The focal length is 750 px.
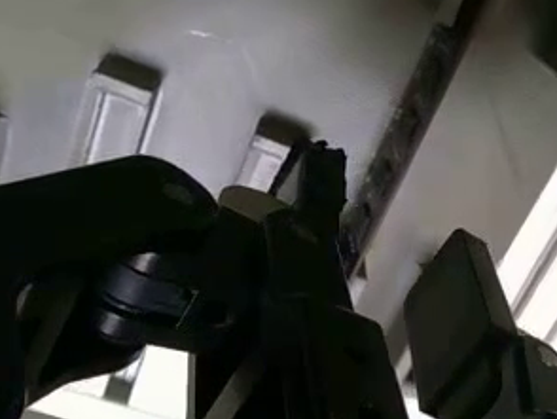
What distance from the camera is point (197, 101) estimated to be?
221 millimetres

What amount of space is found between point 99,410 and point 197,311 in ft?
0.642

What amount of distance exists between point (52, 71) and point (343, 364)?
0.164 m

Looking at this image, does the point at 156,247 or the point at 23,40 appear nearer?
the point at 156,247

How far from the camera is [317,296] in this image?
0.333 feet

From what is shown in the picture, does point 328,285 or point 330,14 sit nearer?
point 328,285

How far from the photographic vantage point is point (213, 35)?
214mm

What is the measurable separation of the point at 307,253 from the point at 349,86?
0.115 meters

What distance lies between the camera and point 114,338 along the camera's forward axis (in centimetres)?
10.2

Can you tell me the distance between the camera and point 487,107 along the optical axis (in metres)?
0.218

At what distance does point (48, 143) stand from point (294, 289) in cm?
14.8

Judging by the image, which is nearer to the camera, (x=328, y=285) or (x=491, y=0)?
(x=328, y=285)

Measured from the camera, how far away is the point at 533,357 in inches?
4.35

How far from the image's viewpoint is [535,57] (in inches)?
8.33

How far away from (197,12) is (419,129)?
69mm

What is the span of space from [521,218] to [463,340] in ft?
0.397

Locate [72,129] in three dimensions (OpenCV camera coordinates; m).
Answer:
(-0.059, -0.023, 0.226)

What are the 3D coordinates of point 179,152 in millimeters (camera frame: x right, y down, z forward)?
(-29, -16, 228)

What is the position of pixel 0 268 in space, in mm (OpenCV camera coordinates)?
(-29, 6, 83)

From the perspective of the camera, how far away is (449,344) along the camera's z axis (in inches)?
5.00

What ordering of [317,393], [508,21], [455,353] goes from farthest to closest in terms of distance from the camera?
[508,21] → [455,353] → [317,393]

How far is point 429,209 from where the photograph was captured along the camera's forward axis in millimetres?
232

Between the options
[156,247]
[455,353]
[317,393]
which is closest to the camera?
[317,393]
